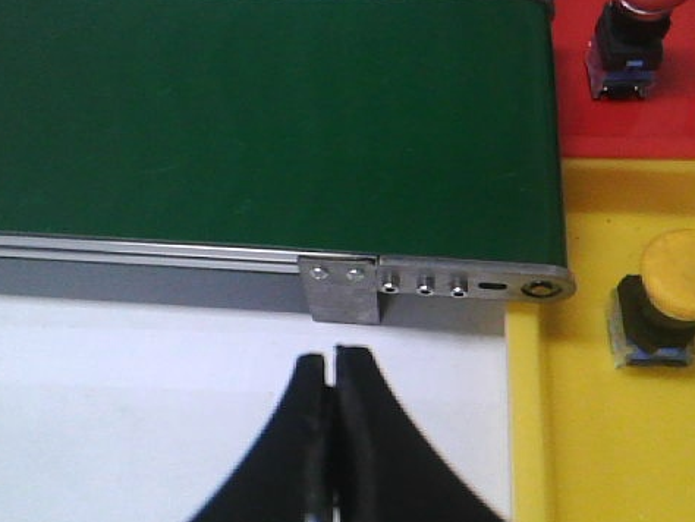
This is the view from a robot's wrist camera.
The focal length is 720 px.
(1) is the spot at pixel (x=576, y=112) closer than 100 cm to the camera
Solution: Yep.
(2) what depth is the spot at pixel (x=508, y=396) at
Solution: Approximately 31.8 cm.
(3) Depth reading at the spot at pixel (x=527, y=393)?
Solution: Approximately 31.5 cm.
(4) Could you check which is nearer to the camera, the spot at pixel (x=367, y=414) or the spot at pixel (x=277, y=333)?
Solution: The spot at pixel (x=367, y=414).
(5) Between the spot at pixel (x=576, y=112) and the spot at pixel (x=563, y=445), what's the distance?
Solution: Approximately 18.8 cm.
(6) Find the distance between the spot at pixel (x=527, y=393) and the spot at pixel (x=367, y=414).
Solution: Approximately 23.8 cm.
